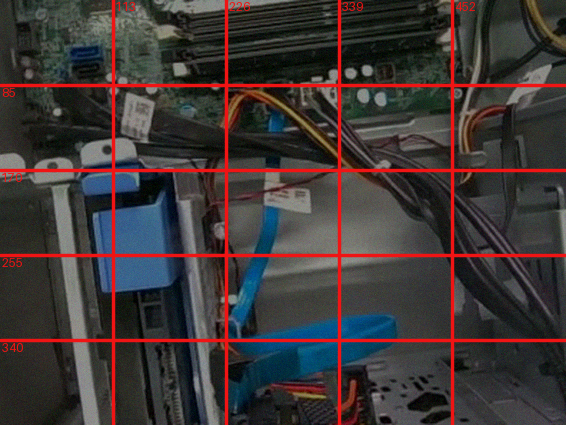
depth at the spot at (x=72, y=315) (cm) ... 17.9
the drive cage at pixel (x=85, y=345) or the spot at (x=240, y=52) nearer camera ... drive cage at pixel (x=85, y=345)
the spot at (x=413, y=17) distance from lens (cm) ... 31.2
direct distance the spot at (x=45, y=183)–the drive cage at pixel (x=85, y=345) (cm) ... 5.3
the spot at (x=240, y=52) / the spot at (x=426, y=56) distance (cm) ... 10.4
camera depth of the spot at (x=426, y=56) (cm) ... 32.0
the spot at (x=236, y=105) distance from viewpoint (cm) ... 28.0
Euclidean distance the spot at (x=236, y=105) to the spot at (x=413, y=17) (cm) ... 11.3
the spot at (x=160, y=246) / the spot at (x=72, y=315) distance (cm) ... 3.7
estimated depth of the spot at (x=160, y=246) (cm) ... 17.7
